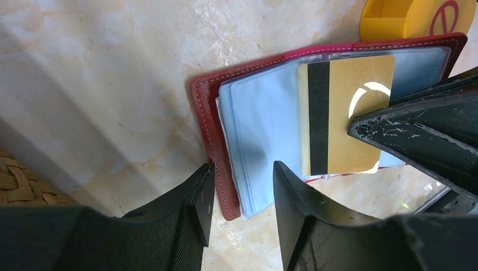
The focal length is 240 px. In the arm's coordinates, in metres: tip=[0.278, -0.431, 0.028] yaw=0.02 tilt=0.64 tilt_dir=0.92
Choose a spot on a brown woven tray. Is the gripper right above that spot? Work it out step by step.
Brown woven tray: at (25, 191)
Going straight down, the gripper lands at: (242, 166)
Offset right in the image: about -0.100 m
Offset up in the image: about 0.017 m, after correcting for the viewing angle (in raw pixels, the point is below the landing spot)
Image right, in the arm's axes = (cos(yaw), sin(yaw)) = (cos(0.02), sin(0.02)) = (1.000, 0.020)
Image up, in the arm's axes = (-sin(yaw), cos(yaw)) = (-0.020, 1.000)
Move = offset right * image right + offset up * image up = -0.100 * (1.000, 0.020) + 0.017 * (-0.020, 1.000) = (-0.100, 0.015) m
Goal = tip + move = (0.278, -0.431) + (-0.100, 0.015) = (0.178, -0.416) m
Length of the move = sqrt((-0.100)^2 + 0.015^2) = 0.101 m
Lined up (within 0.02 m)? 0.101 >= 0.02, so no
